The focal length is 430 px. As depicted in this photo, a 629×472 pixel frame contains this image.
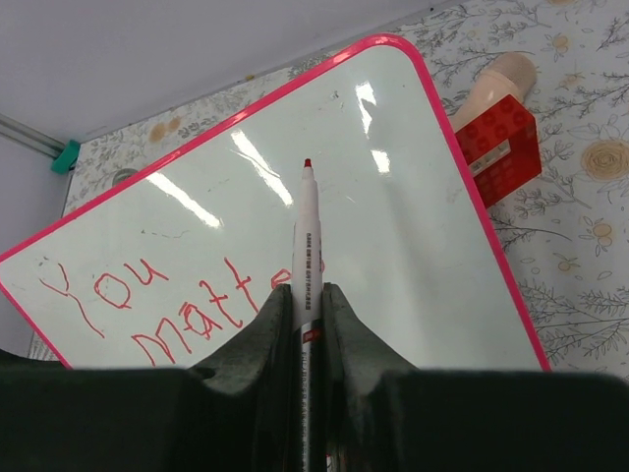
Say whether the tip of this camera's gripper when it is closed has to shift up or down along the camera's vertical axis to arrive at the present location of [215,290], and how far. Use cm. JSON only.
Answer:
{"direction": "down", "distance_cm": 2.3}

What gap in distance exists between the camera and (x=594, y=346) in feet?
1.108

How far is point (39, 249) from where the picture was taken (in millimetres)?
361

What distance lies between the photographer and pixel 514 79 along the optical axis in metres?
0.397

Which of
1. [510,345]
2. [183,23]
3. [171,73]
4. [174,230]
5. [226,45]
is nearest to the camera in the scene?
[510,345]

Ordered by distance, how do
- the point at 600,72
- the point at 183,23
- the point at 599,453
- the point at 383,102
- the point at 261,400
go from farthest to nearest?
the point at 183,23, the point at 600,72, the point at 383,102, the point at 261,400, the point at 599,453

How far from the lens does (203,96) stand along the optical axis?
699 millimetres

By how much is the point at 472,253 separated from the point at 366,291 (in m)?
0.075

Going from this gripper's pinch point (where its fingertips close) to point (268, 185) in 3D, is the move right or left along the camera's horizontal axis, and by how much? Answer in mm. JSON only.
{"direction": "left", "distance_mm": 28}

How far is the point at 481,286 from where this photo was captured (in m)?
0.275

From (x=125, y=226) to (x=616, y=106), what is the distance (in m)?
0.439

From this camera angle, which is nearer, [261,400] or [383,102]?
[261,400]

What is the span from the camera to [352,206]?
0.906ft

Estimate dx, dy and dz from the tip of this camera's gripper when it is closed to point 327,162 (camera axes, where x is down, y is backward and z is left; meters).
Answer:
(-0.066, -0.121, -0.011)

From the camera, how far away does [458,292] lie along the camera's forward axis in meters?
0.277

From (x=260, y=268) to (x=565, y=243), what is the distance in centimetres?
26.5

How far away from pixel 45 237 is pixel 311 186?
0.293 meters

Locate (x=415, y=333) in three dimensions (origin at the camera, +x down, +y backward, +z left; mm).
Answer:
(69, -300, -71)

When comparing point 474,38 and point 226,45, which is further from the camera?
point 226,45

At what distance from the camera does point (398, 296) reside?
11.43 inches

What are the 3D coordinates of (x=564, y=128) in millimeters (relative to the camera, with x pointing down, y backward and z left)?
(-101, -401, -235)

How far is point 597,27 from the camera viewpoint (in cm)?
41.6

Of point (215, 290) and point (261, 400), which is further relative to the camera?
point (215, 290)

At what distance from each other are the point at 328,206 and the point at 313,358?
0.177 meters

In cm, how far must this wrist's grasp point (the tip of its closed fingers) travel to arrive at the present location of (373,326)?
17.3

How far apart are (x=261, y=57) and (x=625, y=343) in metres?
0.561

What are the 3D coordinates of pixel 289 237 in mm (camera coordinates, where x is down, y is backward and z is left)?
(1, -300, 18)
